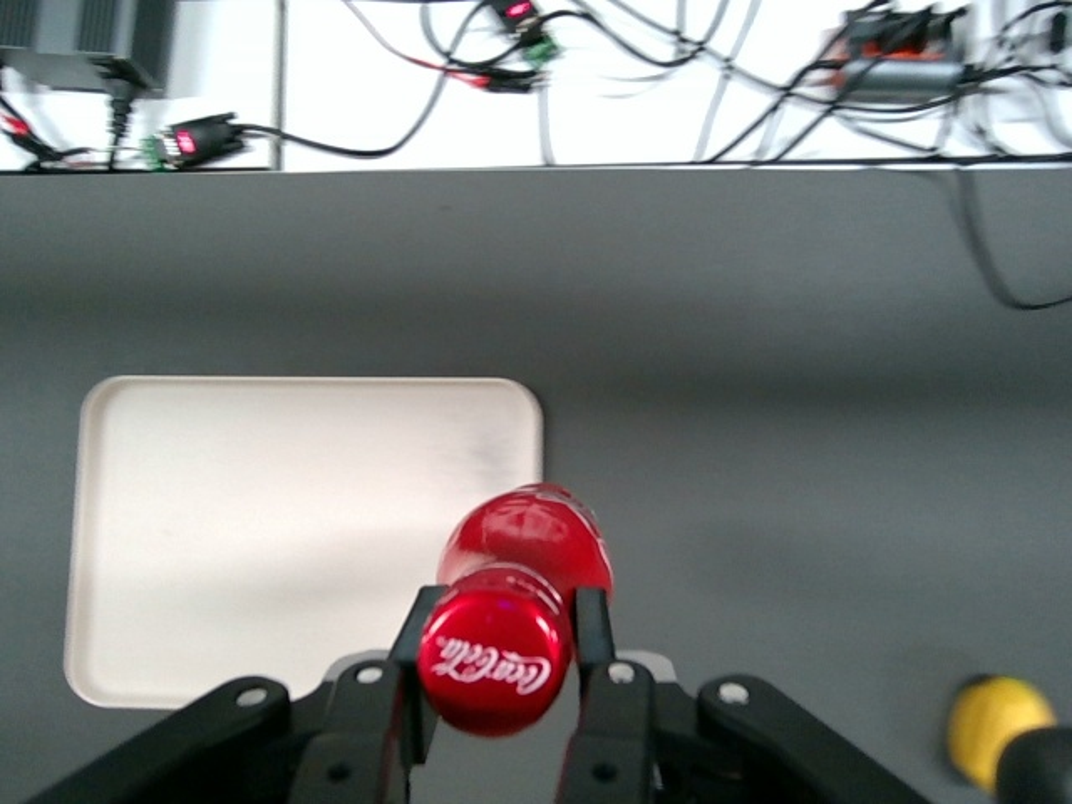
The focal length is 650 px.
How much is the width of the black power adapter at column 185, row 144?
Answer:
approx. 0.035 meters
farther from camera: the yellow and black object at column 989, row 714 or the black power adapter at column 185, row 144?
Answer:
the black power adapter
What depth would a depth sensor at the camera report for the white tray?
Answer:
approx. 0.529 meters
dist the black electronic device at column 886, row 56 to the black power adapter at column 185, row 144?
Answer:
approx. 0.592 meters
